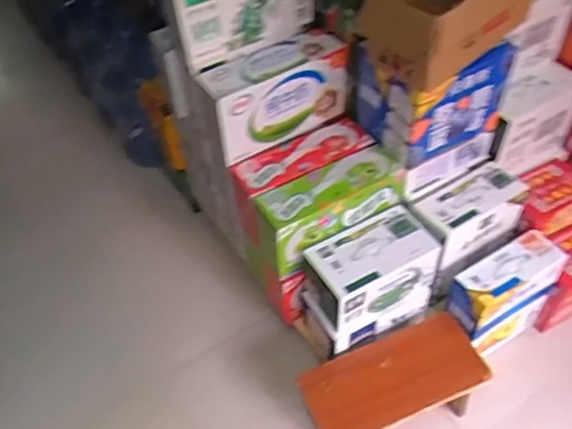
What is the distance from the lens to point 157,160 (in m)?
2.125

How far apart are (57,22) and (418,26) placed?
5.559 ft

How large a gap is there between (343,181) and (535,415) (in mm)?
823

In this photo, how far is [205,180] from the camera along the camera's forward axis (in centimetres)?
165.0

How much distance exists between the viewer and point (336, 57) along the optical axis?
1.372 metres

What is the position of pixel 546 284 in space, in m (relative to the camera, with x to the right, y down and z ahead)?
(0.651, 0.175, 1.403)

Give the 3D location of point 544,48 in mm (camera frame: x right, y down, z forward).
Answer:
(655, -420, 1433)

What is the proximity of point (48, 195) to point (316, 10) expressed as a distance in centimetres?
129.1

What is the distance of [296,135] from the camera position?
146.5 cm

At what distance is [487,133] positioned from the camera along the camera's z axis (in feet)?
4.775

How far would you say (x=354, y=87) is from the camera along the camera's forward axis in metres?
1.457

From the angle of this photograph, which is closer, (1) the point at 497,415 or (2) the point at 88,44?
(1) the point at 497,415

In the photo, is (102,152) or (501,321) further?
(102,152)

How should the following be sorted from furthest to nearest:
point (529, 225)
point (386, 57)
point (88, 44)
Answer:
point (88, 44) → point (529, 225) → point (386, 57)

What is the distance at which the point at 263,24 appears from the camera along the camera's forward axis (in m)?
1.349

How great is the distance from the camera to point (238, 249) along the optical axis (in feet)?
5.551

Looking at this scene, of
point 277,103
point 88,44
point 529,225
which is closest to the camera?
point 277,103

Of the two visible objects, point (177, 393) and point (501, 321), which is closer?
point (501, 321)

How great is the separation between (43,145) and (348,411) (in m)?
1.733

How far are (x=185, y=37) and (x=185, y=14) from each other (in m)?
0.055

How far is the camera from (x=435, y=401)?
1.334 m

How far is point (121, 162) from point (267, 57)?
102.3cm

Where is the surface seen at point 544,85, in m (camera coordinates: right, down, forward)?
(0.678, -0.338, 1.482)
